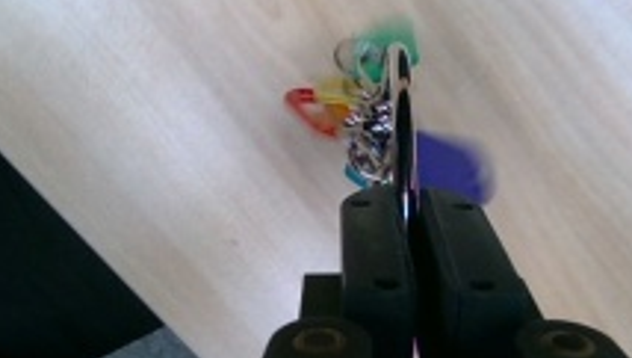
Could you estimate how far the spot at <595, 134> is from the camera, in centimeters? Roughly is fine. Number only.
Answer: 28
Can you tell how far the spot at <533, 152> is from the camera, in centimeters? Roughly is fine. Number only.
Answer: 29
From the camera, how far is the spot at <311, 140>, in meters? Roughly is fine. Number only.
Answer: 0.29
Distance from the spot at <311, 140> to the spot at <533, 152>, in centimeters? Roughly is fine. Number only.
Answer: 10
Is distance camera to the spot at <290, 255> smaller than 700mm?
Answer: yes
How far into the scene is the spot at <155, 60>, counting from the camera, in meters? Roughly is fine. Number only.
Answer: 0.28
